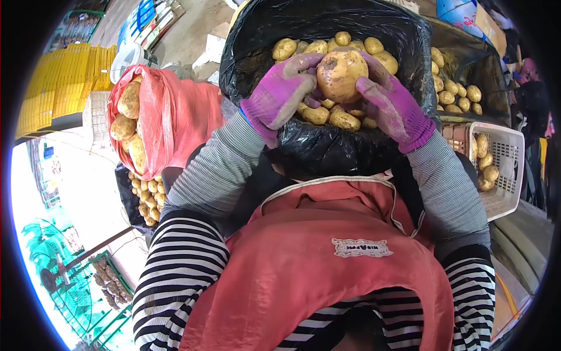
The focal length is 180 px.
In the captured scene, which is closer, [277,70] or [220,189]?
[277,70]

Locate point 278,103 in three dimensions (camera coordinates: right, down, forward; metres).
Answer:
(-0.009, -0.086, 0.193)

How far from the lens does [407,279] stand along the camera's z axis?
99 mm

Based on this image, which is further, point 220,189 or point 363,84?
point 220,189

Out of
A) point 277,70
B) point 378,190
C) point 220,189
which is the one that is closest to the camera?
point 277,70

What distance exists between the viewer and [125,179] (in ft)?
2.666

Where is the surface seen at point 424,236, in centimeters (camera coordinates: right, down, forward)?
(26.6, 11.2, 25.7)

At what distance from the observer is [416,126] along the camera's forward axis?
0.181m

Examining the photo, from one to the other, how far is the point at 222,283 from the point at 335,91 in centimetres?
24.2

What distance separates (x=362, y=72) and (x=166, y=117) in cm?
38.7

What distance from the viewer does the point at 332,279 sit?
0.414 ft

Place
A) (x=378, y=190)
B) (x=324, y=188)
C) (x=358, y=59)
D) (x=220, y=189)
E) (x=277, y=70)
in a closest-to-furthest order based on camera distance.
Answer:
(x=358, y=59) → (x=277, y=70) → (x=220, y=189) → (x=378, y=190) → (x=324, y=188)

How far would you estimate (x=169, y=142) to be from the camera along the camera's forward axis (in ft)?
1.137

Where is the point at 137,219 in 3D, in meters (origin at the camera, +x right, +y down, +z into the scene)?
(-1.023, 0.279, 0.896)

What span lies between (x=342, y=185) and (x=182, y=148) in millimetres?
414

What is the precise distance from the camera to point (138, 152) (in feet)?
1.086

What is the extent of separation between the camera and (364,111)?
25.5 centimetres

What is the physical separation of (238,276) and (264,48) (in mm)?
616

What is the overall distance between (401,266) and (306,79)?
8.58 inches

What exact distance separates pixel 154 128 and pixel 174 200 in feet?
0.645

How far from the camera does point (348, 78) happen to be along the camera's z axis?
17.8cm

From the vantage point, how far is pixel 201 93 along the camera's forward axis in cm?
50.3
